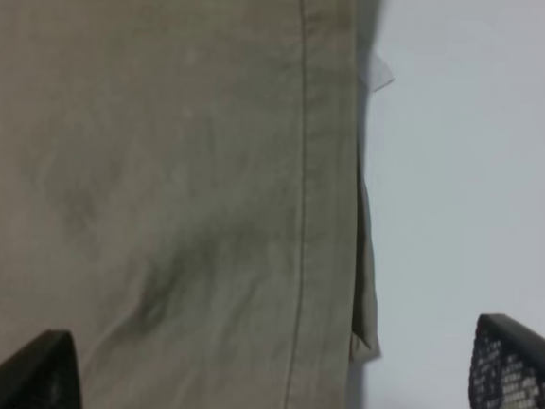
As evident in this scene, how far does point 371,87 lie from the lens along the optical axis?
0.24 m

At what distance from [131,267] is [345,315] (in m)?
0.09

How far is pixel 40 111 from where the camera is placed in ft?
0.78

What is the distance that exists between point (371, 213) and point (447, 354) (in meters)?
0.06

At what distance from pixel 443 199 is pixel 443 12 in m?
0.08

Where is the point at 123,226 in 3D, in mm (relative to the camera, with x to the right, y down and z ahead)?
(-61, 9, 234)

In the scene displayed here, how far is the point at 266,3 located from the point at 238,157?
0.215 feet

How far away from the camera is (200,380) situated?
229 mm

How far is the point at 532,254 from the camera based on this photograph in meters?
0.23

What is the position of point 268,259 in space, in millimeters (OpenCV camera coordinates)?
(-2, 23, 232)

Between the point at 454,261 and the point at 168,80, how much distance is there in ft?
0.45

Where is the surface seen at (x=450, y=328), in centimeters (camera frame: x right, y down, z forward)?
(7.0, 4.9, 22.6)

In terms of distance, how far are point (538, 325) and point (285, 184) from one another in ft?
0.37

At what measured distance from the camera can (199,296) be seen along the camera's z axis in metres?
0.23

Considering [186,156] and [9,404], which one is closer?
[9,404]

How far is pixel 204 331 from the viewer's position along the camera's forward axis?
0.23 m

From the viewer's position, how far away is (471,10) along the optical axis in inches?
9.32

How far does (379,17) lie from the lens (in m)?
0.24

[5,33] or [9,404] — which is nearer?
[9,404]

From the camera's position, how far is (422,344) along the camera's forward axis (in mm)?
227

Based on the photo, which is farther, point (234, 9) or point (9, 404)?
point (234, 9)
